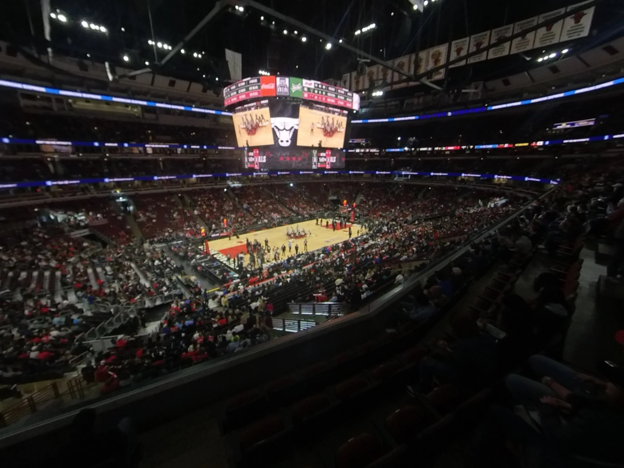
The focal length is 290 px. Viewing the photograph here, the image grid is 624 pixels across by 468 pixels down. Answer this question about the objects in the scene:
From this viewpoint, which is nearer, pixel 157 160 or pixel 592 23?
pixel 592 23

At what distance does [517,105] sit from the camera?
1045 inches

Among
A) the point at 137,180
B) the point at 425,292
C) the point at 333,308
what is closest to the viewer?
the point at 425,292

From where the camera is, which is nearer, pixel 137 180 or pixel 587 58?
pixel 587 58

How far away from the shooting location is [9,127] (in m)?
20.3

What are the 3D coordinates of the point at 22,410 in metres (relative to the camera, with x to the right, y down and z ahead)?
(-4.14, 2.53, 4.07)

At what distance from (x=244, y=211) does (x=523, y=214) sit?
24608 mm

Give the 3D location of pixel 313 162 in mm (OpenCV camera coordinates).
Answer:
(87, -5720, 23131)

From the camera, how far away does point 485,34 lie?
2202 cm

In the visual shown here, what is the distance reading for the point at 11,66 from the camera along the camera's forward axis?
19.0 m

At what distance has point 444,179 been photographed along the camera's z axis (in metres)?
33.6

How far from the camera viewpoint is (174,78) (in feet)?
89.0

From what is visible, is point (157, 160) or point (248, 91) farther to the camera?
point (157, 160)

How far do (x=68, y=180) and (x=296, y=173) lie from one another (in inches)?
941

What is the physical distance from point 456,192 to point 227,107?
23320 mm

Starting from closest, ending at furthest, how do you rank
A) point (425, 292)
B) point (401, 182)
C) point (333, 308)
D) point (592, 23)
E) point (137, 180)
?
point (425, 292) → point (333, 308) → point (592, 23) → point (137, 180) → point (401, 182)

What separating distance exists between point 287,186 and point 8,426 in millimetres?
35376

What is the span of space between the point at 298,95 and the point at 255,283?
13.1m

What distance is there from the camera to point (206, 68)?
79.5ft

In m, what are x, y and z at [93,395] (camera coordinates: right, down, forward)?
(-3.11, 2.28, 4.05)

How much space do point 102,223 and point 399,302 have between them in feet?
79.0

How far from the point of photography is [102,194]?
24157 mm

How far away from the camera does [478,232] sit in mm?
9612
